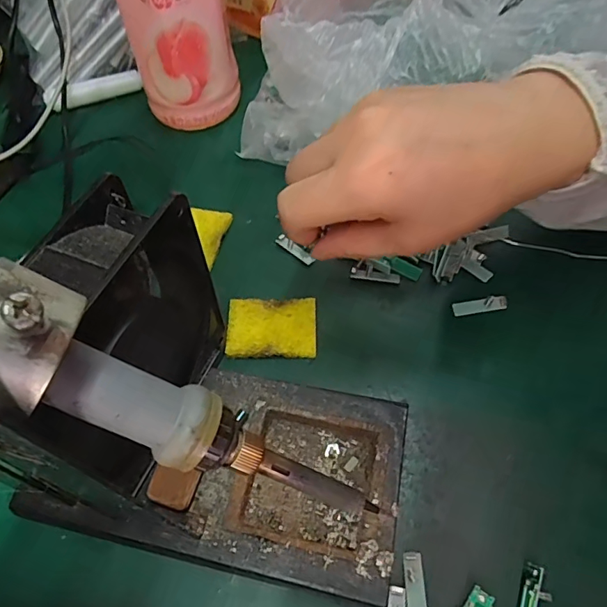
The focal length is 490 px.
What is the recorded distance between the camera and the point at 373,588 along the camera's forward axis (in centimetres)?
21.7

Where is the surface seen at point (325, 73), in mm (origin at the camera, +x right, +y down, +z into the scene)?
(13, -145, 317)

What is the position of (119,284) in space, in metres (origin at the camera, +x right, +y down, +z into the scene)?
(-0.084, -0.008, 0.216)

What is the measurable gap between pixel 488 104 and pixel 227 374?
18.8cm

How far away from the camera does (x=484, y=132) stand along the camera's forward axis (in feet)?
0.70

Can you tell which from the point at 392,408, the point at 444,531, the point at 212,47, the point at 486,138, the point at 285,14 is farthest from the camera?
the point at 212,47

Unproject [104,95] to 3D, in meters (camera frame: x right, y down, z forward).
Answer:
(-0.183, -0.189, 0.442)

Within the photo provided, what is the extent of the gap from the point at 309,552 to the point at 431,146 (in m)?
0.20

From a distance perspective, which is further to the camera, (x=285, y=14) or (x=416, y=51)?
(x=285, y=14)

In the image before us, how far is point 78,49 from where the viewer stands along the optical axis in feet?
1.44

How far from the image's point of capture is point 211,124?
0.42 metres

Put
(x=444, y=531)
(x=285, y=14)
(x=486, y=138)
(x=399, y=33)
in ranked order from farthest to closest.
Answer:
1. (x=285, y=14)
2. (x=399, y=33)
3. (x=444, y=531)
4. (x=486, y=138)

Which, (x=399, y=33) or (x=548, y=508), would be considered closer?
(x=548, y=508)

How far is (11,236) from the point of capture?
0.37 m

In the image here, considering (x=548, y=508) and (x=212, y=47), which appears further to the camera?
(x=212, y=47)

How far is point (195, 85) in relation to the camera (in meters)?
0.39

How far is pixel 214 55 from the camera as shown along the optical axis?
0.39 metres

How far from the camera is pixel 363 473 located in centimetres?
25.5

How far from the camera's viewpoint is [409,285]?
1.078 feet

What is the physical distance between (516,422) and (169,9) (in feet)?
1.15

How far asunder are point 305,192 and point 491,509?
0.600 feet

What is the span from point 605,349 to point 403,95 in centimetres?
19.1

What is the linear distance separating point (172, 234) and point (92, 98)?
1.007ft
